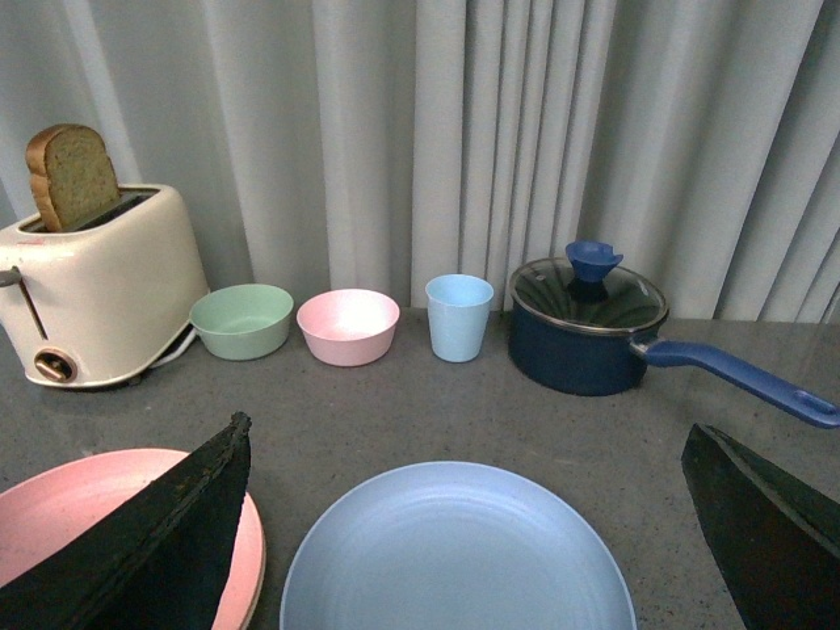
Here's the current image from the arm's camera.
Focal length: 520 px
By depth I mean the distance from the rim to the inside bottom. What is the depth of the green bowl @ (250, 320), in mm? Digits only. 36
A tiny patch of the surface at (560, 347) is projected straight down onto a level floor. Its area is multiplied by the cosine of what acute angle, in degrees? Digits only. 87
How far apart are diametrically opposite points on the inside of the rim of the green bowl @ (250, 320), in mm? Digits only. 112
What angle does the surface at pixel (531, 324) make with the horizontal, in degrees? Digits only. 85
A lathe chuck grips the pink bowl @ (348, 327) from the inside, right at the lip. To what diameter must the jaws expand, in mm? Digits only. 110
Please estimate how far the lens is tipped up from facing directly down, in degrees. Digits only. 59
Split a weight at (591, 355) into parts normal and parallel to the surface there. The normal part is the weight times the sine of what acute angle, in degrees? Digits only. 3
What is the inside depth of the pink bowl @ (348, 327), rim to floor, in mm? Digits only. 40
